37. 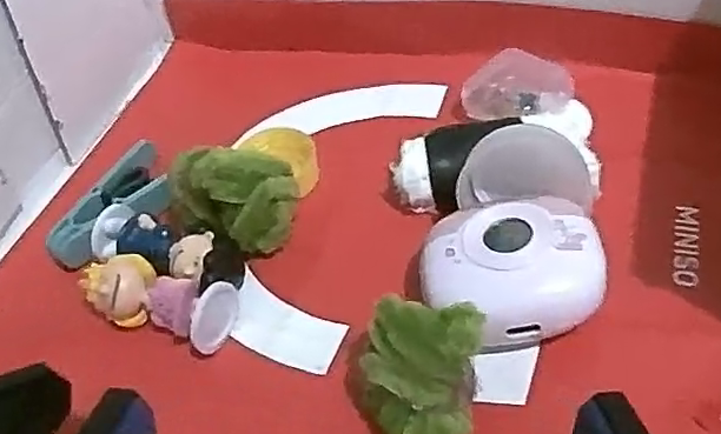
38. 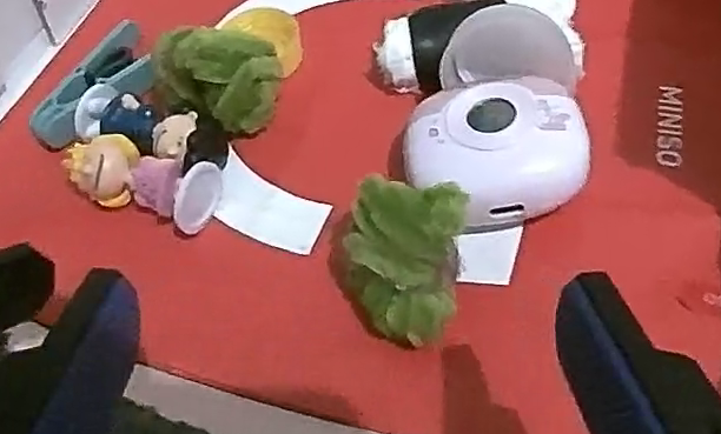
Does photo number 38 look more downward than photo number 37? Yes
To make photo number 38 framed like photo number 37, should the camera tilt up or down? Up
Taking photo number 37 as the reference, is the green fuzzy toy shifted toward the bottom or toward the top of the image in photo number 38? Toward the top
